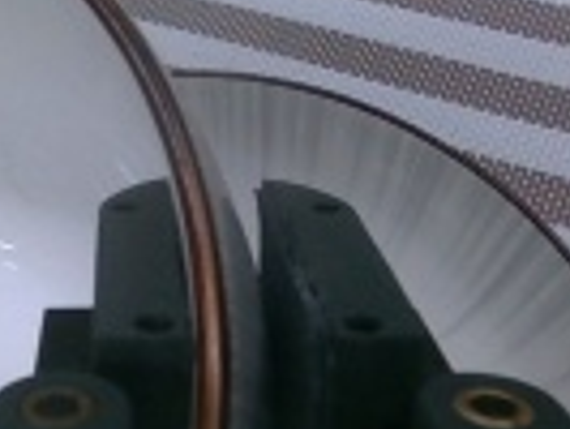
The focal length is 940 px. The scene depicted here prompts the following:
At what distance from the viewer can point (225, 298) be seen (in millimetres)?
85

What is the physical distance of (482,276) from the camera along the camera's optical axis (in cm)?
17.9

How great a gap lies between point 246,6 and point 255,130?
0.062 m

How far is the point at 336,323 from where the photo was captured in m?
0.079

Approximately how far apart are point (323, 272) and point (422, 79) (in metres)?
0.148

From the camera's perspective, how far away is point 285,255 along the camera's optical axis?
0.093 meters

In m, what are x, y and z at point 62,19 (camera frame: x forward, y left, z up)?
(0.127, 0.031, 0.027)

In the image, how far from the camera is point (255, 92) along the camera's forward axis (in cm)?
19.5

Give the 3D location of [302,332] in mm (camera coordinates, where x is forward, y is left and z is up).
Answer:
(83, -1, -10)

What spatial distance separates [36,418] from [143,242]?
1.07 inches

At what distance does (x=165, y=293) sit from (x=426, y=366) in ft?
0.075

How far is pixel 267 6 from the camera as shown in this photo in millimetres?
246

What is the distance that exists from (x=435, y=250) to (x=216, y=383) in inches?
4.39

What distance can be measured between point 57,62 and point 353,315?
0.078 m

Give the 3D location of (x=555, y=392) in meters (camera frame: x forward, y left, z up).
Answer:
(0.168, -0.045, -0.030)

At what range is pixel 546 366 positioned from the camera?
0.170 metres

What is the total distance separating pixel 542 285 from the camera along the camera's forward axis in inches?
6.69

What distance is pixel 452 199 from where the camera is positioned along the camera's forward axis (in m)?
0.181
